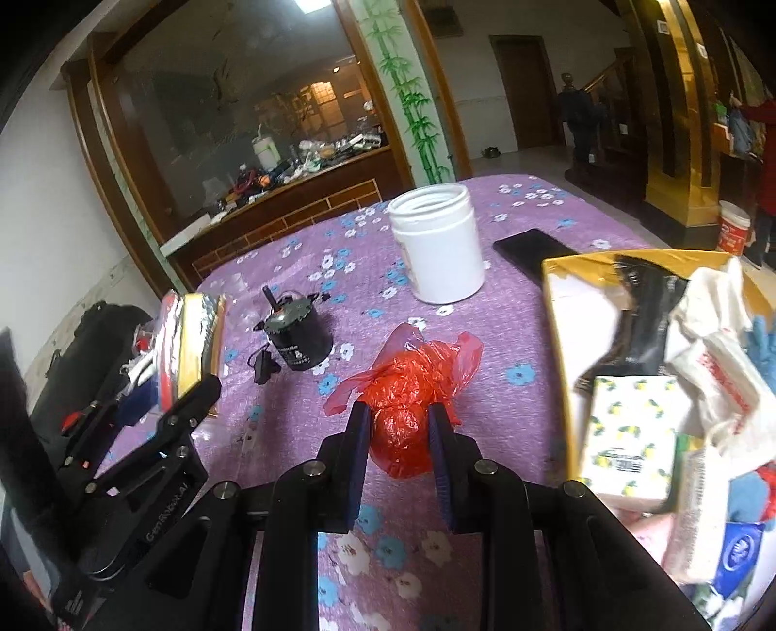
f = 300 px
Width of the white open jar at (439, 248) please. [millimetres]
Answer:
79
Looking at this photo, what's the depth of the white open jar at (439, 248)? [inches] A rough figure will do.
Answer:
10
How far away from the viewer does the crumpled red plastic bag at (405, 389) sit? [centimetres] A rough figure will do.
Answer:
12
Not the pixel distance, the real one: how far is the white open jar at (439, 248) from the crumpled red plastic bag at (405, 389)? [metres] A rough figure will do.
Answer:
0.18
